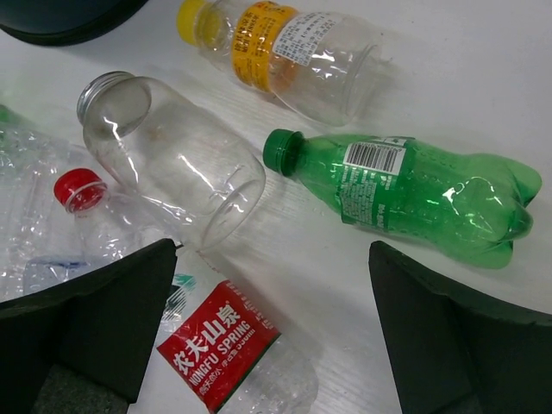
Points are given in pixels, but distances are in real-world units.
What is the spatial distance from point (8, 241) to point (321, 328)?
28.0 centimetres

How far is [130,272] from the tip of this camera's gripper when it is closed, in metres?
0.060

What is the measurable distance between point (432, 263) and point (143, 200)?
0.194m

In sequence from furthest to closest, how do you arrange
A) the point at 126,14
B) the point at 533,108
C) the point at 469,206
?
the point at 126,14 → the point at 533,108 → the point at 469,206

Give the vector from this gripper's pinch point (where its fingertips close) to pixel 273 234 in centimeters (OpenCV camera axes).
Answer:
(-0.1, 0.3, 10.2)

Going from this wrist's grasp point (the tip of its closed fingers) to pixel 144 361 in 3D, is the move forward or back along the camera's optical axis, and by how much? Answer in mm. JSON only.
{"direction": "back", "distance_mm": 30}

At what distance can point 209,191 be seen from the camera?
0.681ft

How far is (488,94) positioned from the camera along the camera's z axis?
0.757ft

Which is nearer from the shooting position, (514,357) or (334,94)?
(514,357)

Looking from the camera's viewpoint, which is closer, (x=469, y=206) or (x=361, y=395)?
(x=469, y=206)

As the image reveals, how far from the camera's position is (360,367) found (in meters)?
0.232

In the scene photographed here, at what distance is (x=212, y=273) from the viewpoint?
223 millimetres

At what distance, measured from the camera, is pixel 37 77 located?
0.304 meters

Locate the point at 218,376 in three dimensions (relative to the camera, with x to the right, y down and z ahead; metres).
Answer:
(-0.037, 0.097, 0.190)

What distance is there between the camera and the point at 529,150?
0.223 meters

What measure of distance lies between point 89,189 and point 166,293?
148mm

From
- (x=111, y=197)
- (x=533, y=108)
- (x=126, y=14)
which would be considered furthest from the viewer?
(x=126, y=14)

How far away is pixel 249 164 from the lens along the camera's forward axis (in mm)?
216

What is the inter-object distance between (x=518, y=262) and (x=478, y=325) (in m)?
0.193

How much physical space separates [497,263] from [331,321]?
11.1 centimetres

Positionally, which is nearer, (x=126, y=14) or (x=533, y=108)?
(x=533, y=108)

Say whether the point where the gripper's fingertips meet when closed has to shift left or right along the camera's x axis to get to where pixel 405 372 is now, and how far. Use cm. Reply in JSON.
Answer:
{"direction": "right", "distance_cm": 4.4}

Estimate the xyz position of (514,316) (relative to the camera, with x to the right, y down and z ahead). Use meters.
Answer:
(0.046, 0.022, 0.067)

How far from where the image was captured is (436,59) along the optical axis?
0.785 feet

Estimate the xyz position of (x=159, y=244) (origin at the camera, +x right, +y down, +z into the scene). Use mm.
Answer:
(-50, 16, 135)

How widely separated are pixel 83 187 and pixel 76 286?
0.179m

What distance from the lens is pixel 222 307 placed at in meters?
0.207
